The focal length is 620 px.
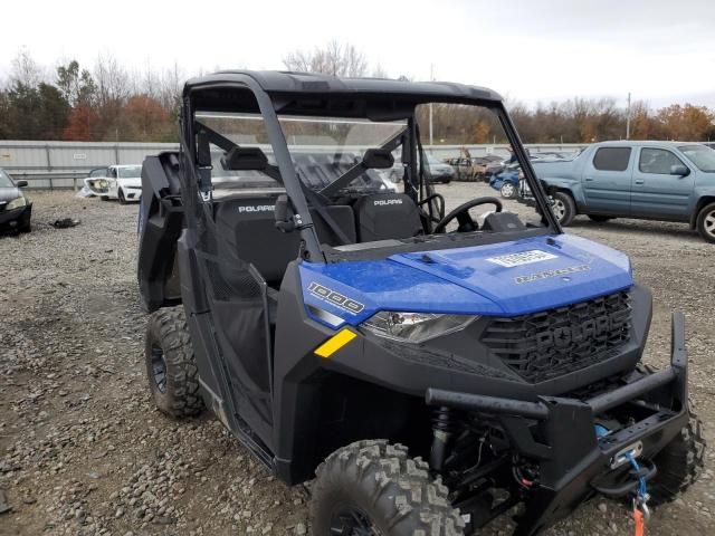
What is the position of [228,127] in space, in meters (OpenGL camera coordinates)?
(-0.78, 0.85, -3.74)

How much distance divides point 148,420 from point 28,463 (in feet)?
2.49

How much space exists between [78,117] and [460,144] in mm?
36317

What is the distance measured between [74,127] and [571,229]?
114 feet

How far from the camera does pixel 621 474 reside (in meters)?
2.36

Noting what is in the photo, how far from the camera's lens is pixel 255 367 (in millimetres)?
3166

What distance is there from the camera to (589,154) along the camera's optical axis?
1230 centimetres

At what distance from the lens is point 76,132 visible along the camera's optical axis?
124 feet

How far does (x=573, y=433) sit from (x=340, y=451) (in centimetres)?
84

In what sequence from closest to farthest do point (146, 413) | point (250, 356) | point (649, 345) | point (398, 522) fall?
1. point (398, 522)
2. point (250, 356)
3. point (146, 413)
4. point (649, 345)

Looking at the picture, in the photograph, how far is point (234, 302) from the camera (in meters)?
3.29

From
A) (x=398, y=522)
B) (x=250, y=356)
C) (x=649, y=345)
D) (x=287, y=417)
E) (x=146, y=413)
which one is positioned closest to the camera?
(x=398, y=522)

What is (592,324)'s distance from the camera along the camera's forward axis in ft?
7.83

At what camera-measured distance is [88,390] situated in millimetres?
4707

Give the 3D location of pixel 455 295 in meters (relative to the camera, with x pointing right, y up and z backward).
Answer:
(0.35, -0.10, -2.21)

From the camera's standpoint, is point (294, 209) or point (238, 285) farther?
point (238, 285)

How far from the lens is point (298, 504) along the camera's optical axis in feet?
10.6

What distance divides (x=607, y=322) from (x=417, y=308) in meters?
0.83

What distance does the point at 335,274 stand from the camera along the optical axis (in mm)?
2391

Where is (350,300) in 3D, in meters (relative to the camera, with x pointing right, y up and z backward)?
(-0.03, -0.12, -2.23)

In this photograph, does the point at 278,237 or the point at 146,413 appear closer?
the point at 278,237

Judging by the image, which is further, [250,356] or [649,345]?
[649,345]

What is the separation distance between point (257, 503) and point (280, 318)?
1290 mm
